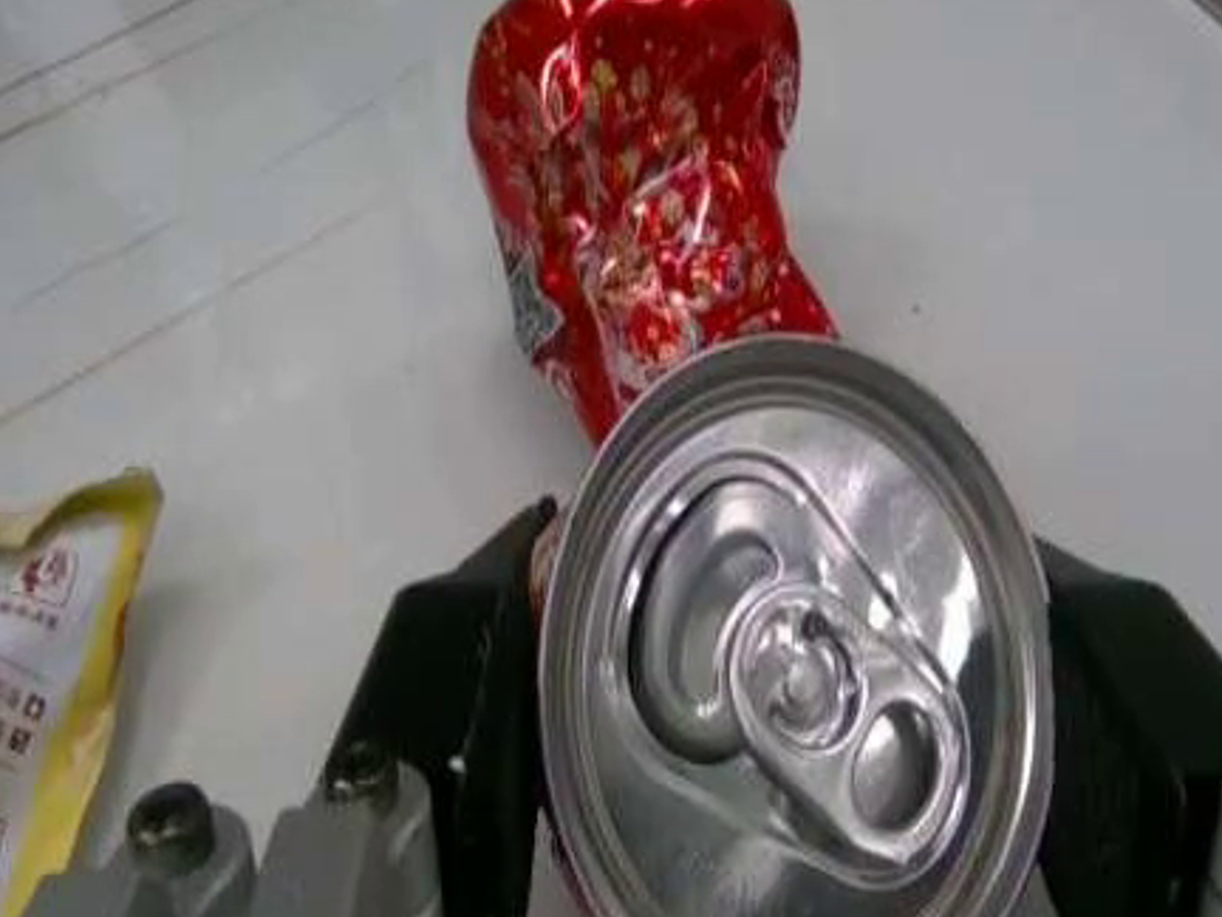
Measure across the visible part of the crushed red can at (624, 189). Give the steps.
Physical span ≈ 4.6 cm
Edge pixels: (495, 220), (781, 152)
Span in the image = sqrt((781 - 495)^2 + (220 - 152)^2) = 294 px
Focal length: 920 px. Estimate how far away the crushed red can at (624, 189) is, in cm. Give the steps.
Distance = focal length * physical span / span in the image = 920 * 4.6 / 294 = 14.4 cm
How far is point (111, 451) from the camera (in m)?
0.183
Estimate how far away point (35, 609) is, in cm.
14.3
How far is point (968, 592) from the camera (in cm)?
10.6
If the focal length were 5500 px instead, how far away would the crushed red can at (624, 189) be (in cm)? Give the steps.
Distance = focal length * physical span / span in the image = 5500 * 4.6 / 294 = 86.1 cm
